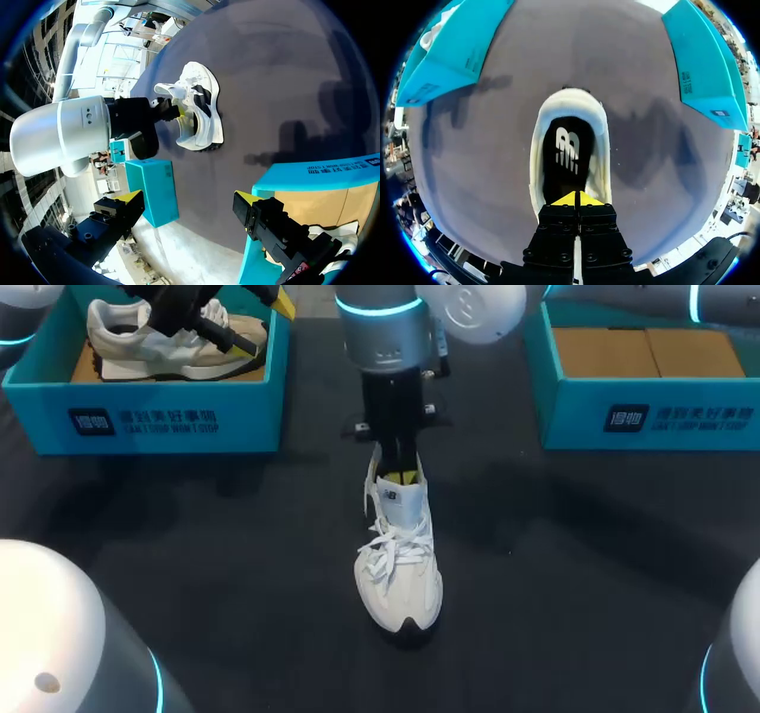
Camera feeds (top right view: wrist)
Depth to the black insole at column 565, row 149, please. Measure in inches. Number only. 5.9
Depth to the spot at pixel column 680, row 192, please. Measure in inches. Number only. 9.3
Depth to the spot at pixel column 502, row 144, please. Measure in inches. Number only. 7.1
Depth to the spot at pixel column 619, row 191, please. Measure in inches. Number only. 8.4
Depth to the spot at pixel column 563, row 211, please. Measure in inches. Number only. 3.0
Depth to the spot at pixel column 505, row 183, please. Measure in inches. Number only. 7.5
